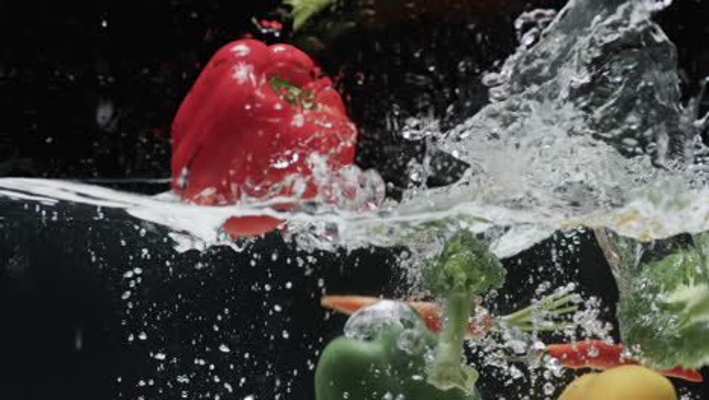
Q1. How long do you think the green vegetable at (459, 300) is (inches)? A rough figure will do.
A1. About 3 in.

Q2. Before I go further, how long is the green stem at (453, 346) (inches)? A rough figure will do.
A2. About 2 in.

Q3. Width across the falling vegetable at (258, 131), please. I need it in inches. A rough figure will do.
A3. About 4 in.

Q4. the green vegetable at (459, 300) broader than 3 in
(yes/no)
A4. No.

